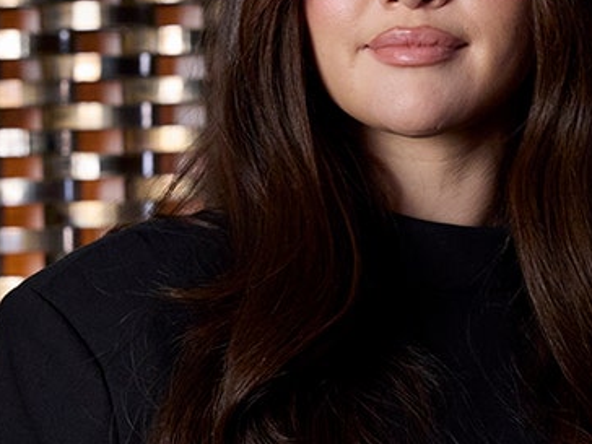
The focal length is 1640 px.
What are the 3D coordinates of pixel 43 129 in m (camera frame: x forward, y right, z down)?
(2.62, -0.40, -0.15)

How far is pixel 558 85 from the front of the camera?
134cm

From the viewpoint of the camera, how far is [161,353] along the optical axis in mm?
1242

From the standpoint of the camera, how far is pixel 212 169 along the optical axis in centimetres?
138

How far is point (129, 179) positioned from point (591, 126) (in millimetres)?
1361

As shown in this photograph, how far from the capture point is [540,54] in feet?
4.35

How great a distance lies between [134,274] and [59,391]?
0.12 m

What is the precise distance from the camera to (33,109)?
263cm

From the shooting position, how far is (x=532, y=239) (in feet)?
4.47

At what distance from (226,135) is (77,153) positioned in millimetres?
1319

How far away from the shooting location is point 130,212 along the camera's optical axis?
262cm

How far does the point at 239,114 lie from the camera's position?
1.34 meters

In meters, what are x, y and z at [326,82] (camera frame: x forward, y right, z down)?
(1.32, 0.02, -0.11)

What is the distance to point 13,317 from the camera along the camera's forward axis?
4.16ft

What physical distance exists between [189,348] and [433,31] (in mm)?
307

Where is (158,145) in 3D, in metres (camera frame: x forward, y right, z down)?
(2.62, -0.22, -0.12)
